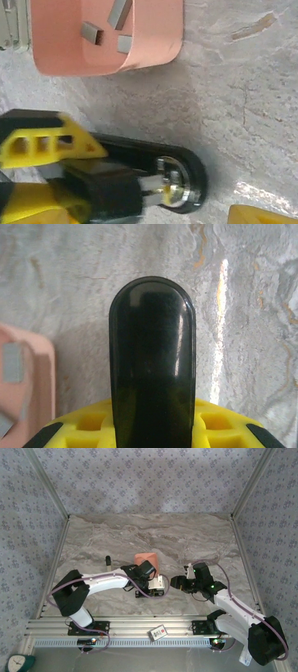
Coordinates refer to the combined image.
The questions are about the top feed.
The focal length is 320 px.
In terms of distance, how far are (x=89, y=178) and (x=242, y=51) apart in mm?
97

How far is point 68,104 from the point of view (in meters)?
0.306

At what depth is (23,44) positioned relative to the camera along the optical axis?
1.213ft

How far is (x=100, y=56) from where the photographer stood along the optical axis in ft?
0.832

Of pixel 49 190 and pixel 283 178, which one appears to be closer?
pixel 283 178

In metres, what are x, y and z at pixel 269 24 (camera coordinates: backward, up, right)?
(-0.149, 0.041, 0.057)

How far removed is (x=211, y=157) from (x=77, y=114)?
0.499ft

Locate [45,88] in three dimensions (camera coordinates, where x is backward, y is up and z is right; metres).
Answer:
(-0.342, 0.025, -0.111)

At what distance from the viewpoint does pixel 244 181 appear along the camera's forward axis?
16.7cm

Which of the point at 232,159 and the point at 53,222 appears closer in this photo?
the point at 53,222

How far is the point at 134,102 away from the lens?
9.03 inches

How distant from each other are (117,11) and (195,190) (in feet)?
0.436

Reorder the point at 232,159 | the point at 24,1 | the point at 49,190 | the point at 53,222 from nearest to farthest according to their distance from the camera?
the point at 53,222, the point at 232,159, the point at 49,190, the point at 24,1

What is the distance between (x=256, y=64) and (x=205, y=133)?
0.162 ft

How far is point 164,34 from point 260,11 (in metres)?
0.050

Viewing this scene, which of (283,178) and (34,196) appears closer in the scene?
(283,178)

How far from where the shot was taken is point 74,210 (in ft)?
0.503

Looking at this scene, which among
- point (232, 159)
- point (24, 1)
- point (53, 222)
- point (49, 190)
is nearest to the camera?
point (53, 222)

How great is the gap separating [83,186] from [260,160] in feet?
0.283

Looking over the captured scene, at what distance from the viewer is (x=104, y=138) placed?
23.7cm

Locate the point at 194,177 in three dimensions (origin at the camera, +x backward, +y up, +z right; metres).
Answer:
(-0.170, -0.035, 0.024)

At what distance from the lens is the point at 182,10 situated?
0.184 meters

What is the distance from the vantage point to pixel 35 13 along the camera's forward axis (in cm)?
24.7
